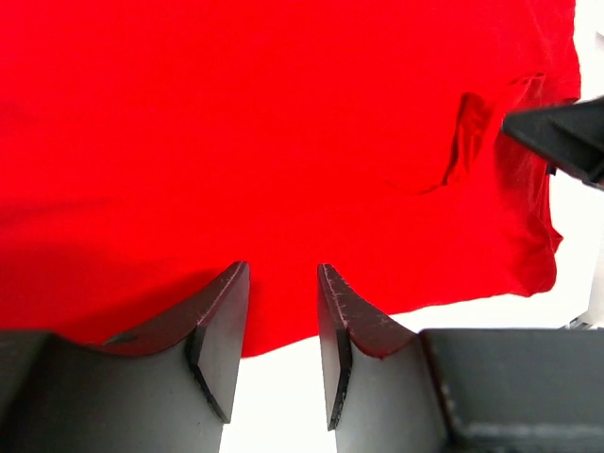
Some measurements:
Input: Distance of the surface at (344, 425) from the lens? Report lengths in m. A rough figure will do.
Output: 0.08 meters
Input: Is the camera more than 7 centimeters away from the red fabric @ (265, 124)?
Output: yes
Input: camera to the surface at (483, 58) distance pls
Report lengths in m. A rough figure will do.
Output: 0.29 meters
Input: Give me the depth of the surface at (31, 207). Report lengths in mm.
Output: 123 millimeters
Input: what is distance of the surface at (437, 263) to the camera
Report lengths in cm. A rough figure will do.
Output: 29 centimeters
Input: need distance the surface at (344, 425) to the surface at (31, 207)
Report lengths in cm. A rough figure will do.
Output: 12 centimeters
